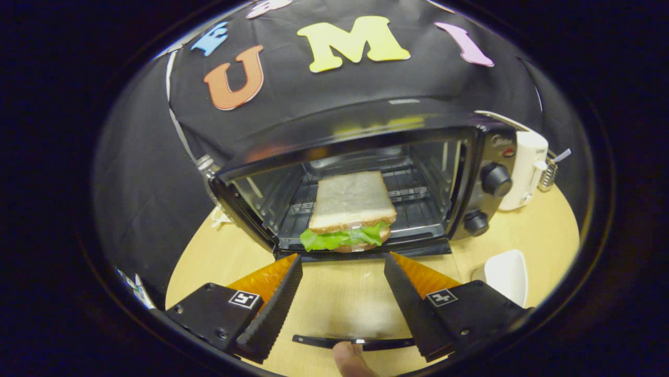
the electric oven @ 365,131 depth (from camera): 5.5 in
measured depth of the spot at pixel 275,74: 15.7 in
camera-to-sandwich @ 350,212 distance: 8.6 in
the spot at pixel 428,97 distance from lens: 15.9 in
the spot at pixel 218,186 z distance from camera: 6.6 in
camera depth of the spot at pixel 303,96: 18.4 in
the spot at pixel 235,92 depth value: 16.5 in
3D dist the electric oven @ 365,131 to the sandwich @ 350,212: 4.8 in
